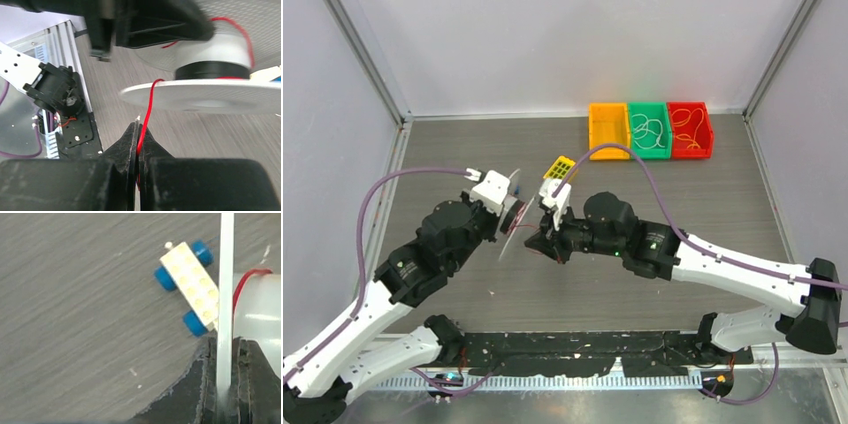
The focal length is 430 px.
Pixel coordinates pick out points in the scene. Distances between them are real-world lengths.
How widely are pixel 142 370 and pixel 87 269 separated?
149 mm

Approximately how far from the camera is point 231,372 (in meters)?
0.105

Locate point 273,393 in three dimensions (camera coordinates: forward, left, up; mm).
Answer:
(90, -28, -16)

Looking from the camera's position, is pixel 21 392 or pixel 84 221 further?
pixel 84 221

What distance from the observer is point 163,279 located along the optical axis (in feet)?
1.515

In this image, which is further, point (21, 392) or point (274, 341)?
point (21, 392)

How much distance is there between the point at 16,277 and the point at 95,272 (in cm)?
11.2

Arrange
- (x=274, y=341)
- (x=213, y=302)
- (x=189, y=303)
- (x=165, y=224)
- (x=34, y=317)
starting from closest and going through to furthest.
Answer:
(x=274, y=341), (x=213, y=302), (x=189, y=303), (x=165, y=224), (x=34, y=317)

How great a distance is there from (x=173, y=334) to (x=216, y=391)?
0.369 m

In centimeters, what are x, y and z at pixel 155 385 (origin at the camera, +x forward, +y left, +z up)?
(45.6, -1.7, -6.8)

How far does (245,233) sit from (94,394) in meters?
0.236

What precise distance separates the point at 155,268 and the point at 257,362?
39.4 centimetres

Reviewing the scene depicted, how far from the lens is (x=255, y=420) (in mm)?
74

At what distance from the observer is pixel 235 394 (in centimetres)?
9.3

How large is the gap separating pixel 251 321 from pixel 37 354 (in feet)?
1.333

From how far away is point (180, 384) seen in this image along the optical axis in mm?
100

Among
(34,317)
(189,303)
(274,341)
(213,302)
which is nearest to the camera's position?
(274,341)

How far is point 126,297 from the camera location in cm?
50.4

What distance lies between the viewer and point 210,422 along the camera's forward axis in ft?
0.264

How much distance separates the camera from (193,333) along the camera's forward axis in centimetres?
43.3

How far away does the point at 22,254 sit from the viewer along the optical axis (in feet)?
1.955

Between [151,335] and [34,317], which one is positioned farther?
[34,317]

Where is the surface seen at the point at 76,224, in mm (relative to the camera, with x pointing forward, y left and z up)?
(573, 77, 119)
